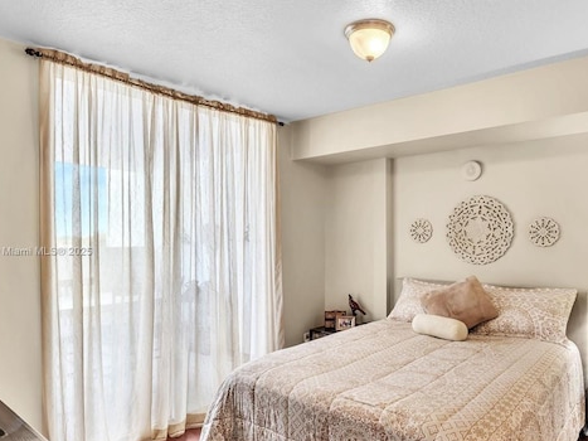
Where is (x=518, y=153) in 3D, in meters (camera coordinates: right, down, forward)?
(1.86, -0.56, 3.37)

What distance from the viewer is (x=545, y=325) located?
2757 mm

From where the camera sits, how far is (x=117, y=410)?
2858mm

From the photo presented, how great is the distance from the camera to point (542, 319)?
279cm

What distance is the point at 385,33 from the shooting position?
7.33 feet

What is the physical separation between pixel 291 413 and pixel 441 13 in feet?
6.83

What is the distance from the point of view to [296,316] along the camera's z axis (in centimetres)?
421

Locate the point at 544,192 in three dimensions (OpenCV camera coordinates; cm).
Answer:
(201, -23, 322)

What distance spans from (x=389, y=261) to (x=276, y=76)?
2040 mm

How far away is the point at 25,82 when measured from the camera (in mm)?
2672

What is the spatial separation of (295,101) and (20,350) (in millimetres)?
2568

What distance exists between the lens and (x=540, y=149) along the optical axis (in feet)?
10.7

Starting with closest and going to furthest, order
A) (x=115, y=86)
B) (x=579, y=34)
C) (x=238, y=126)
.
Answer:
1. (x=579, y=34)
2. (x=115, y=86)
3. (x=238, y=126)

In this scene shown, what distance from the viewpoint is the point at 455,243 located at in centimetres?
365

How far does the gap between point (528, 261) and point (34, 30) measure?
365 centimetres

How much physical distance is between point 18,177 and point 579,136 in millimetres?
3797

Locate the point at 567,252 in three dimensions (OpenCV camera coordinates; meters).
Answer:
(2.13, 0.25, 3.08)

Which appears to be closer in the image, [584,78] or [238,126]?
[584,78]

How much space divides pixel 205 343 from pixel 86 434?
0.98 metres

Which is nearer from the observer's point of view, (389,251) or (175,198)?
(175,198)

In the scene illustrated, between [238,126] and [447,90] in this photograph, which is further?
[238,126]

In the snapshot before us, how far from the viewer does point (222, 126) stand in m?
3.60

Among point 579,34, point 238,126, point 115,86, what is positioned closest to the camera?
point 579,34
